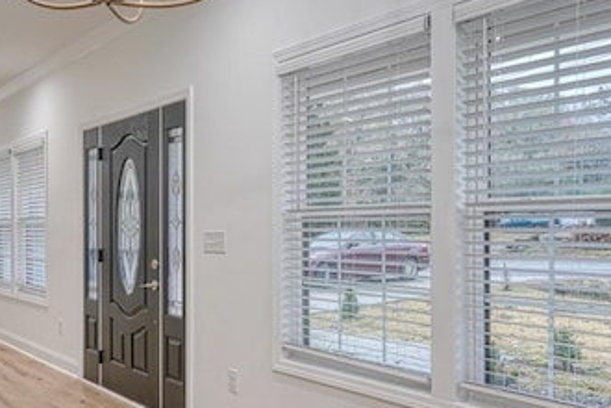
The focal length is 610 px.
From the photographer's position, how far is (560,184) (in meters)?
2.22

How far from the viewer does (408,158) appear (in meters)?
2.68

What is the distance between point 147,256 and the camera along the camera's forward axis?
427 cm

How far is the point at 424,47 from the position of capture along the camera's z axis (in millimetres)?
2643

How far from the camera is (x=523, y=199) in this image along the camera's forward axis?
228 cm

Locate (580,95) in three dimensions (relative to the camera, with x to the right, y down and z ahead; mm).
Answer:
(922, -361, 2176)

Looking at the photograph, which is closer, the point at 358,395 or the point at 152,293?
the point at 358,395

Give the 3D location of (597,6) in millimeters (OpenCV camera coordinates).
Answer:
(964, -652, 2169)

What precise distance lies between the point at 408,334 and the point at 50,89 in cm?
452

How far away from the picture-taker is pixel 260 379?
3.30 metres

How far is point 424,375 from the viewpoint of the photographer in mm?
2562

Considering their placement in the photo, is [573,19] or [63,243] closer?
[573,19]

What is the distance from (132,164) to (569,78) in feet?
10.4

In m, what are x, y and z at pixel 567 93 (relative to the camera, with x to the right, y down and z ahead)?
(0.89, -0.37, 2.21)

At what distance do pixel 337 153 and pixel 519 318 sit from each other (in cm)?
114

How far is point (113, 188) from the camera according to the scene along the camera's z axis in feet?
15.4

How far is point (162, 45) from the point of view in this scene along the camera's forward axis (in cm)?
418

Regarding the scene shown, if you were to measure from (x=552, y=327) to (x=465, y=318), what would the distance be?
0.33m

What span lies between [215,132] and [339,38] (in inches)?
42.4

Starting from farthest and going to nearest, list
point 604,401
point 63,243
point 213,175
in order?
1. point 63,243
2. point 213,175
3. point 604,401

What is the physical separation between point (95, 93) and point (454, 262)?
3.63 m

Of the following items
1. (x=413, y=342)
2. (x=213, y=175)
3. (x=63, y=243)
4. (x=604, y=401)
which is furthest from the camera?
(x=63, y=243)

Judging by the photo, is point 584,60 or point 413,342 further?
point 413,342
